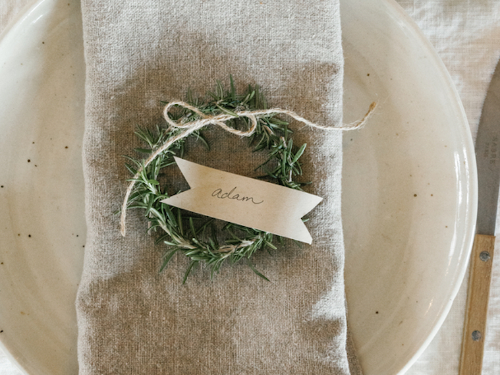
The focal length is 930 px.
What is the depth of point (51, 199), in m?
0.509
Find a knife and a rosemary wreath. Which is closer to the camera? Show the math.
Knife: at (482, 239), depth ≈ 53.4 cm
Rosemary wreath: at (206, 229), depth ≈ 46.3 cm
Comparison: 46.3 < 53.4
Closer: rosemary wreath
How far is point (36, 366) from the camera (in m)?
0.484
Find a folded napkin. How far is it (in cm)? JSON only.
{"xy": [232, 323], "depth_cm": 45.8}
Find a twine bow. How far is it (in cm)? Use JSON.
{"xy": [223, 123], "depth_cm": 46.0}
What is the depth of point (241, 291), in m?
0.461
